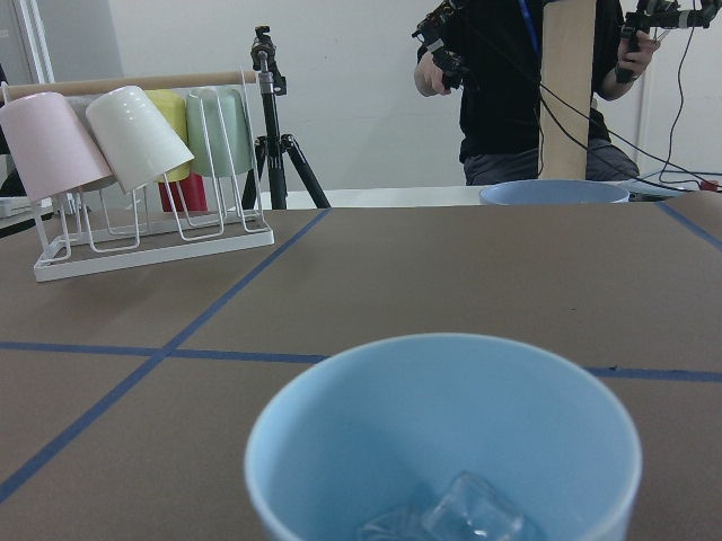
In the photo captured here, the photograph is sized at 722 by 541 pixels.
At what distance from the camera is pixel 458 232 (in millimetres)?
549

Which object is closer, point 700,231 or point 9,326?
point 9,326

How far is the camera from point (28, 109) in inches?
17.51

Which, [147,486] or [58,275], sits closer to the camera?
[147,486]

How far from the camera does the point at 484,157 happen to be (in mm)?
1555

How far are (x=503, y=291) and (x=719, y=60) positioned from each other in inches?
96.53

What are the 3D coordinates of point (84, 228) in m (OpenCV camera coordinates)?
(-0.340, -0.056, 0.641)

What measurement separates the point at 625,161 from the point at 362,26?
1445 millimetres

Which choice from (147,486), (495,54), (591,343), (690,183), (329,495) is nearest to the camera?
(329,495)

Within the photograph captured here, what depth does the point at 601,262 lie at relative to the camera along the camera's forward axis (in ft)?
1.432

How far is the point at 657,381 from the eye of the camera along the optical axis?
268 mm

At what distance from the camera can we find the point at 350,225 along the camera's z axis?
0.603 m

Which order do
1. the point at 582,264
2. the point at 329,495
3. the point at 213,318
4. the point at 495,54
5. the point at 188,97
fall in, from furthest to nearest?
1. the point at 495,54
2. the point at 188,97
3. the point at 582,264
4. the point at 213,318
5. the point at 329,495

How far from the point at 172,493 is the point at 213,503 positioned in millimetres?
20

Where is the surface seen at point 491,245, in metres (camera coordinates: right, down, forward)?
(0.124, -0.027, 0.504)

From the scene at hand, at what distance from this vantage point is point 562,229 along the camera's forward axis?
0.536 m

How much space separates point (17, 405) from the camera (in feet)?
0.945

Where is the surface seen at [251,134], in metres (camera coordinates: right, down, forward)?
(-0.119, -0.149, 0.563)

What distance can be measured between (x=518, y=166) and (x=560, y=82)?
35.6cm

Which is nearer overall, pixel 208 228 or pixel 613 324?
pixel 613 324

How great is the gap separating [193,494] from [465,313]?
21.1 cm

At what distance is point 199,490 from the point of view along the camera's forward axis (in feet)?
0.710

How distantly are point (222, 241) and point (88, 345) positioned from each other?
0.204 metres
